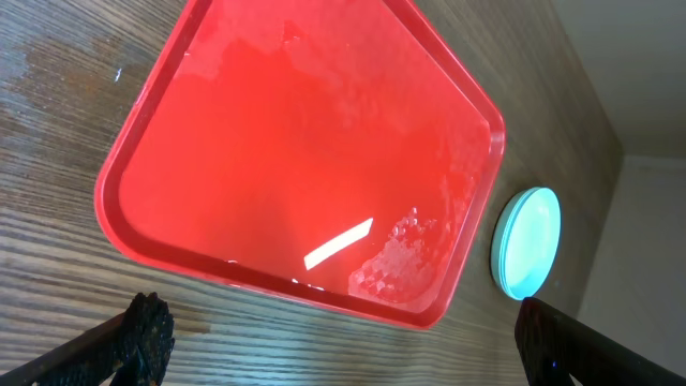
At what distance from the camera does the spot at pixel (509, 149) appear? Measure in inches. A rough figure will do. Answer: Looks like 20 inches.
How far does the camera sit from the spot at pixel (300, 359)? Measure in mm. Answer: Depth: 337 millimetres.
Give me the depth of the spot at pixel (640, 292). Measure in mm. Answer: Depth: 780 millimetres.
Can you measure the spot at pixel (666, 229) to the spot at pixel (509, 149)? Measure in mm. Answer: About 570 millimetres apart.
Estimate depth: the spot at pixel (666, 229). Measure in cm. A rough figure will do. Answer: It's about 78 centimetres away.
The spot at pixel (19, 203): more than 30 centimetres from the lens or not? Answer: Nope.
